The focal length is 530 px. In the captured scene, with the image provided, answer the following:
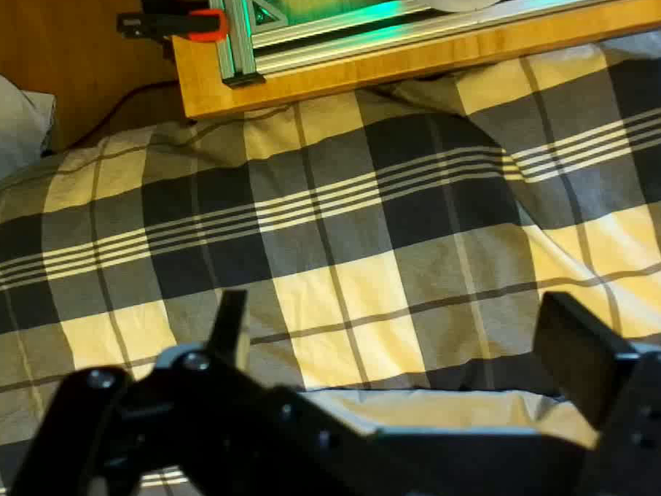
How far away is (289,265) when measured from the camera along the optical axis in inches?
26.56

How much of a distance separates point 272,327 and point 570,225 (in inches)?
14.88

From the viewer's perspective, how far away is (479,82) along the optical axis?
64.3 cm

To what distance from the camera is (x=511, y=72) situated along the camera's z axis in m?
0.634

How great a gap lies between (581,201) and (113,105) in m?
1.164

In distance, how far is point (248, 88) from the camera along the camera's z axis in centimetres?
57.8

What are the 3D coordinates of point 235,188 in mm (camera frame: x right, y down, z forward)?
(-123, -76, 681)

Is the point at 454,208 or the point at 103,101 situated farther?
the point at 103,101

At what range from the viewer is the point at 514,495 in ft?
0.275

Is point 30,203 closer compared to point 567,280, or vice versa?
point 567,280

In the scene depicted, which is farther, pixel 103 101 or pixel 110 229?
pixel 103 101

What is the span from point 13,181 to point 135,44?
675 millimetres

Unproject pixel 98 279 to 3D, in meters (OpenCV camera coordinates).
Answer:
(-0.317, 0.042, 0.709)

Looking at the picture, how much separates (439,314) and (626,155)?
0.890ft

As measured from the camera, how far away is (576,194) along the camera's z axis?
2.080ft

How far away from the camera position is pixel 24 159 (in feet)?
4.614

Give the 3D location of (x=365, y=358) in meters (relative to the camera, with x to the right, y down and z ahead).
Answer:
(0.043, 0.140, 0.680)

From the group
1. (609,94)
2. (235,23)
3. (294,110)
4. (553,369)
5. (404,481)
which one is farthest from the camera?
(294,110)

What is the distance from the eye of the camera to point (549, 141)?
0.632m

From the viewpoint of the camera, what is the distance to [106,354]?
0.718 m

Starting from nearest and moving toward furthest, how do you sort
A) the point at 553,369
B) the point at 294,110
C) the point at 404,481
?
the point at 404,481
the point at 553,369
the point at 294,110

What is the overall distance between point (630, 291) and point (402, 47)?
0.383m

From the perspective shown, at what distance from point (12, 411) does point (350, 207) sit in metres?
0.567
